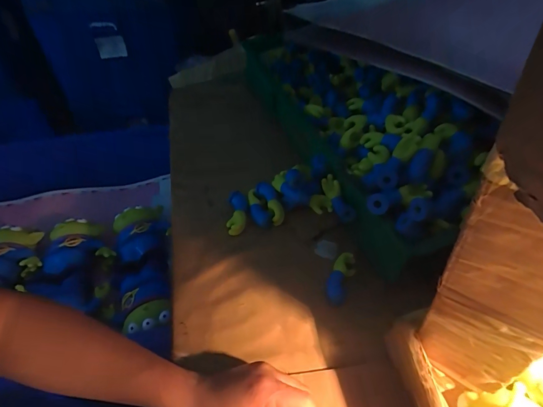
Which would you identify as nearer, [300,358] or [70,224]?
[300,358]

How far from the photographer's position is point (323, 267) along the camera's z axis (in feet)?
1.343

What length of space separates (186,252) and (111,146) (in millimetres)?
537

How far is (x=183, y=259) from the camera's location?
1.396ft

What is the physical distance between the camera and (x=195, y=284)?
0.400m

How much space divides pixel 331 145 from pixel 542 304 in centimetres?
32.6

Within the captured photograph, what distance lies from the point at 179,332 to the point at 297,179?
241 mm

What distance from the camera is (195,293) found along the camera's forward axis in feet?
1.283

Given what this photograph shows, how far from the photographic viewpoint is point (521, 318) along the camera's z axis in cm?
18.7

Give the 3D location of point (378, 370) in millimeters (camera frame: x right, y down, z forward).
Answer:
(103, 161, 321)

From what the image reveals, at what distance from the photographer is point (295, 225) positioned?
0.453m

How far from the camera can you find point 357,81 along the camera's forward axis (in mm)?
574

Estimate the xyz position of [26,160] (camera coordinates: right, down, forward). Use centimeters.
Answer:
(-64.5, -11.4, 87.9)

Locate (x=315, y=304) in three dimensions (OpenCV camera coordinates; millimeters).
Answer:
(50, 116, 382)

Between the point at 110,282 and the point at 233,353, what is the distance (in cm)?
35.4

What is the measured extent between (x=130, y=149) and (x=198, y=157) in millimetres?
301

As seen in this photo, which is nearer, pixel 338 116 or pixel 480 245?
pixel 480 245

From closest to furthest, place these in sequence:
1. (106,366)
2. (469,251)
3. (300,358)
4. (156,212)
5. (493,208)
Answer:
1. (493,208)
2. (469,251)
3. (106,366)
4. (300,358)
5. (156,212)

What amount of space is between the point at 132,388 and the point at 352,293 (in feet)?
0.800

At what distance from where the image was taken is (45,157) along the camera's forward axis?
871mm

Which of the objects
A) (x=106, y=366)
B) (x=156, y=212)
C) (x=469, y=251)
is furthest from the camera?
(x=156, y=212)

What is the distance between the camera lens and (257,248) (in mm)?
432
